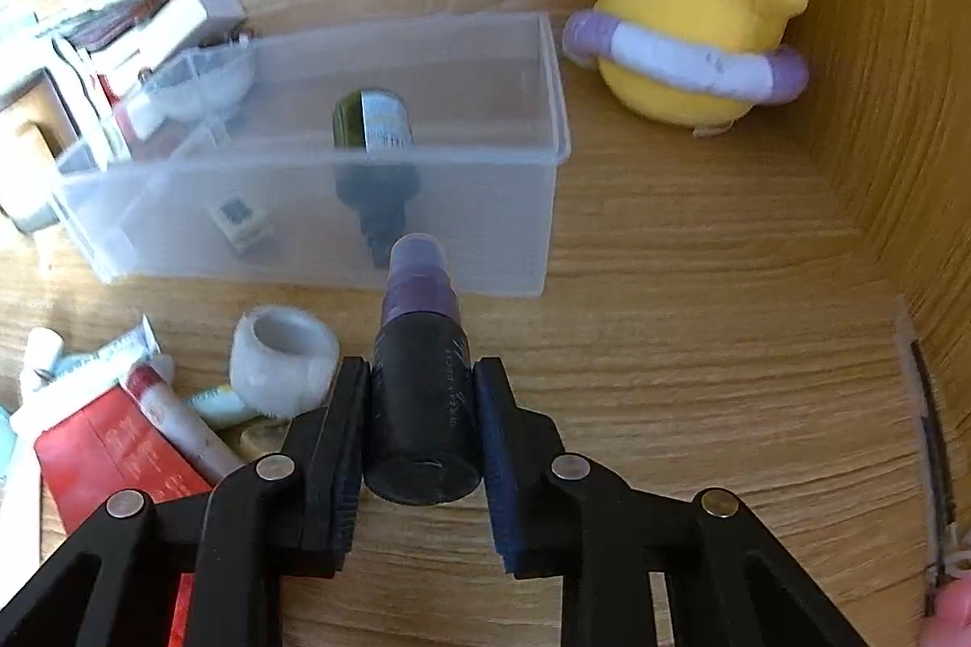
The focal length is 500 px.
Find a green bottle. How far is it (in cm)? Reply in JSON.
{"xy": [369, 119], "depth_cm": 23.8}
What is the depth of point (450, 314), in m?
0.127
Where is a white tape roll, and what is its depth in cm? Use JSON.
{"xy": [285, 355], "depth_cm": 16.3}
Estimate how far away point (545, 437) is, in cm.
8.5
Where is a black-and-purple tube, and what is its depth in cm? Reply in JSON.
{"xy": [423, 434], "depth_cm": 9.0}
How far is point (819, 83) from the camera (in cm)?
22.4
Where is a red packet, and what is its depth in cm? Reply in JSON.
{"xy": [106, 449], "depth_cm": 14.7}
